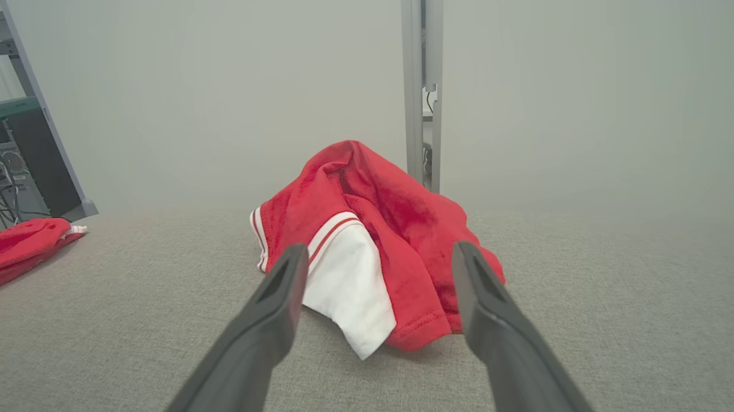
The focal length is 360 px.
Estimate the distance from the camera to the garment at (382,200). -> roughly 34.8 centimeters
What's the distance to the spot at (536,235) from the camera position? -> roughly 39.7 centimeters
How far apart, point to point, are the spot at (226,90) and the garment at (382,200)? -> roughly 63.6 centimeters
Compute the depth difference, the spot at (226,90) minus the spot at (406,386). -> roughly 60.0 centimeters
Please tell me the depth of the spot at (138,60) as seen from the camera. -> roughly 84.8 centimeters
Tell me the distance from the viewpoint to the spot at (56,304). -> roughly 33.9 centimeters
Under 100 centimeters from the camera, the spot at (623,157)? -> yes
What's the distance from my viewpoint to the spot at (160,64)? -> roughly 83.9 centimeters
